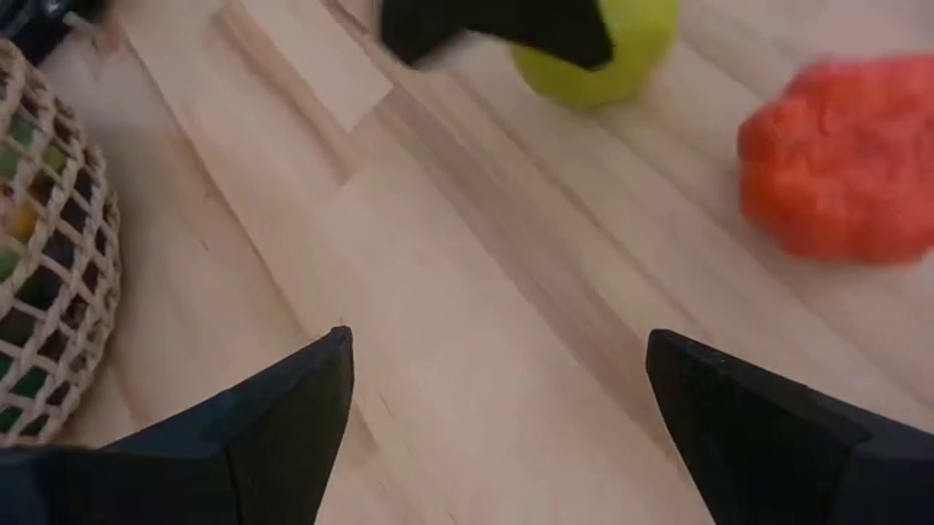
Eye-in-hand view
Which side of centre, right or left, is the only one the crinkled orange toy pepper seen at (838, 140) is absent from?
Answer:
Left
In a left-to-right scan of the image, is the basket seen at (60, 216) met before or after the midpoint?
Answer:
Before
